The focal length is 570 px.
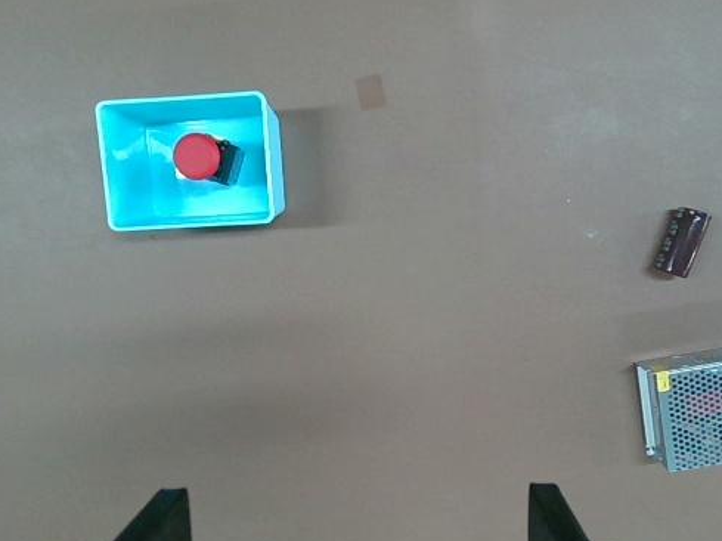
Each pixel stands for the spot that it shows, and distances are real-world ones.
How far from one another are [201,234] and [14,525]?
0.381m

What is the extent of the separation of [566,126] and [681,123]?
10.6 cm

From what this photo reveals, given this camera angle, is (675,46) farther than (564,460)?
No

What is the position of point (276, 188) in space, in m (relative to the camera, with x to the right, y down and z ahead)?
(-0.073, -0.072, 0.515)

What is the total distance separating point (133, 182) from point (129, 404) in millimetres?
227

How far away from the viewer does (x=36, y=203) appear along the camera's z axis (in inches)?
22.97

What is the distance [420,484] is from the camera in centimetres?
57.6

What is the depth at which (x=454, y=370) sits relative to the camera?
0.558 metres

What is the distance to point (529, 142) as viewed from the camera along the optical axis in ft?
1.726

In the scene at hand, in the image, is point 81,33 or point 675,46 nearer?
point 675,46

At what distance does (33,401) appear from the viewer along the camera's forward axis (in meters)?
0.609

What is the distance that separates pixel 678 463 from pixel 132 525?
53.3cm

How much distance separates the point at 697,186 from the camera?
1.686ft

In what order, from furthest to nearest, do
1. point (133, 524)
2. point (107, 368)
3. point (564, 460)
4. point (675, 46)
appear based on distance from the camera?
point (107, 368) > point (564, 460) > point (675, 46) > point (133, 524)

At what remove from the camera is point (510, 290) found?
544 mm

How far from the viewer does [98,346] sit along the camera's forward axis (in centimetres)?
59.4

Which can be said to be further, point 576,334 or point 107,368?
point 107,368

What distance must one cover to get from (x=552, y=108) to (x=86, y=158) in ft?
1.470

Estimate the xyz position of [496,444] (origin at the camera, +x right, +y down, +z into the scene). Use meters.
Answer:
(0.137, 0.174, 0.563)

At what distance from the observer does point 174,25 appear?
549 mm

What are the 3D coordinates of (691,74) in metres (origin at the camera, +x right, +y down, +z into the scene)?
(0.302, -0.179, 0.503)

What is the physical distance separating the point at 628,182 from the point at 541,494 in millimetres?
456

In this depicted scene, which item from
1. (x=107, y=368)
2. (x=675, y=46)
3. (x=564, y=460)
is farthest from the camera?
(x=107, y=368)
